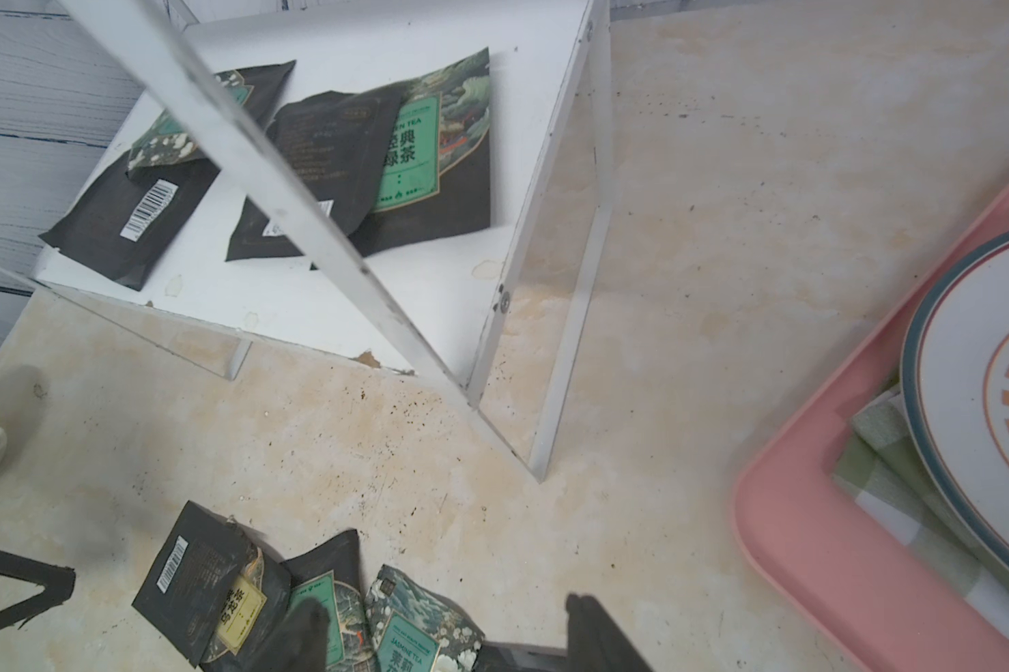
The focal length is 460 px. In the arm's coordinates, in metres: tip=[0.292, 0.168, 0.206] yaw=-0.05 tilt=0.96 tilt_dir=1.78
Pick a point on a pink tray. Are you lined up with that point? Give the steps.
Pink tray: pixel (797, 546)
Spot straight below the gripper: (566, 592)
Gap right in the picture ≈ 0.117 m
Gap up in the picture ≈ 0.021 m
Picture right, in the arm's axes = (cos(yaw), sin(yaw)) = (cos(-0.05), sin(-0.05)) = (0.999, -0.050)
Picture up, in the arm's axes = (-sin(yaw), cos(yaw)) = (0.050, 0.999)
Move = gap right · picture right + gap up · picture up = 0.117 · (0.999, -0.050) + 0.021 · (0.050, 0.999) = (0.118, 0.015) m
Goal = tip + move = (0.292, 0.168) + (0.118, 0.015) = (0.410, 0.183) m
Length of the move = √(0.118² + 0.015²) = 0.119 m
Lined up (within 0.02 m)? 0.119 ≥ 0.02, so no
